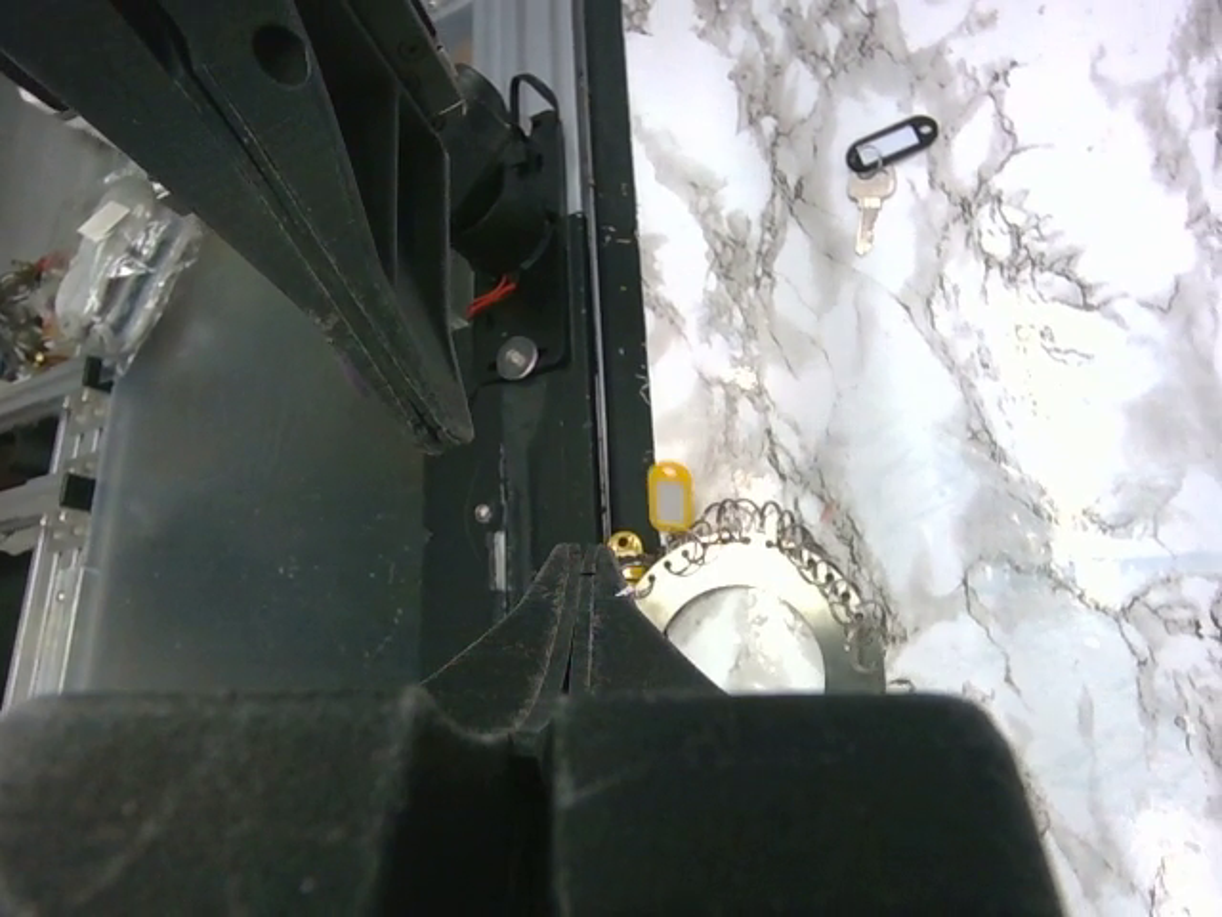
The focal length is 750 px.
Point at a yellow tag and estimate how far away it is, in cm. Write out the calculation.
Pixel: (673, 505)
Endpoints: (671, 463), (671, 532)
Size in the image = 532 - 463 = 69 px
Actual size ~ 3.8 cm
Depth = focal length * actual size / size in the image = 750 * 3.8 / 69 = 41.3 cm
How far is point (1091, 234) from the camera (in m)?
0.352
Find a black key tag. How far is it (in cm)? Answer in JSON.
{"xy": [905, 138], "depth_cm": 40.5}
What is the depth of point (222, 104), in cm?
12.7
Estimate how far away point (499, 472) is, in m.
0.469
